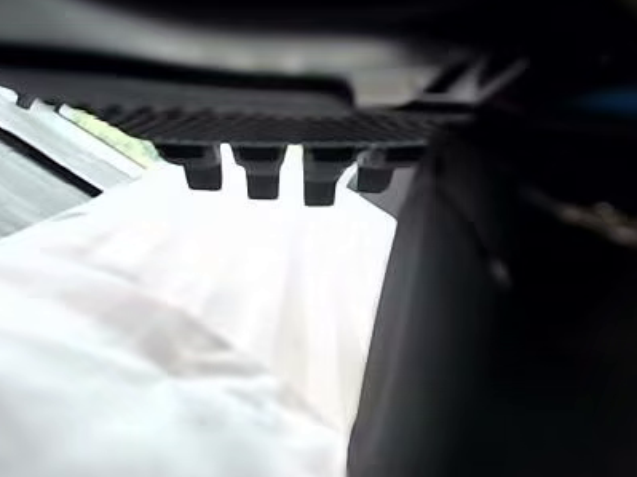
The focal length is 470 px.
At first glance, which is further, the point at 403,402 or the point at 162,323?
the point at 162,323

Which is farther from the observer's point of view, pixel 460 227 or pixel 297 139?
pixel 297 139

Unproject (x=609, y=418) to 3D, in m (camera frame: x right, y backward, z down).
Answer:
(0.027, -0.047, 0.017)

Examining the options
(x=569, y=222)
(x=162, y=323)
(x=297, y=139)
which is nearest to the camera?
(x=569, y=222)

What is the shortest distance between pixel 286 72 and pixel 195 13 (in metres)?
0.012

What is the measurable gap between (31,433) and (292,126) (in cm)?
17.6

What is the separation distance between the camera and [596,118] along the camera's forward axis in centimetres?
5.4

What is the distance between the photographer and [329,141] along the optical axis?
7.5 cm

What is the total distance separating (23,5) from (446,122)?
0.164 ft

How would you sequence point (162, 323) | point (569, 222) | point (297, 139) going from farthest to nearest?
point (162, 323)
point (297, 139)
point (569, 222)

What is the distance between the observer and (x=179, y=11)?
0.048m

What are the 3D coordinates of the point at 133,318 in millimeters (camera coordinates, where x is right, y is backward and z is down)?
(-106, -268, 46)

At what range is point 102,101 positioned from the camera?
61mm

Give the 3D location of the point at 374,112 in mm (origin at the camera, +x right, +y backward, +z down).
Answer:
(7, -62, -16)

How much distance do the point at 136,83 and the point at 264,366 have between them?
10.41 inches

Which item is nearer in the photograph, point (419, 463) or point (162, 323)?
point (419, 463)

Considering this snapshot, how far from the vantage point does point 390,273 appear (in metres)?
0.063

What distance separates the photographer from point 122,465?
0.186 m

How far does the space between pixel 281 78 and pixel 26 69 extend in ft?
0.099

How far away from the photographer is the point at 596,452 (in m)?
0.047

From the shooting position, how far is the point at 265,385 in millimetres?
283

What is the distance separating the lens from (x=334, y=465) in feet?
0.841
